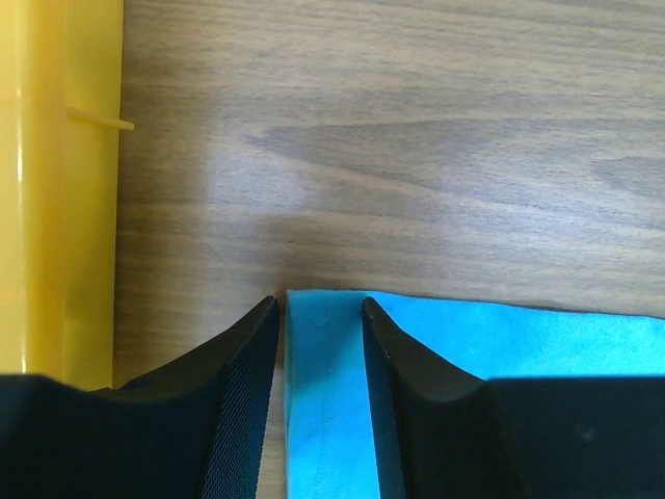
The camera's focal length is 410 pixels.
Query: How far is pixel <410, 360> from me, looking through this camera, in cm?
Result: Approx. 8.7 cm.
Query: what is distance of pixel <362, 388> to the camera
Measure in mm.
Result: Approx. 159 mm.
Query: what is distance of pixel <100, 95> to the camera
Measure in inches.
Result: Approx. 4.7 in.
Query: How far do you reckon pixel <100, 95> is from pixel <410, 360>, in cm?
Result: Approx. 11.5 cm.
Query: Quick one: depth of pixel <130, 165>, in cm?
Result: Approx. 14.3 cm.
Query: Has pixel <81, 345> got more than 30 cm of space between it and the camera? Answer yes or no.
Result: No.
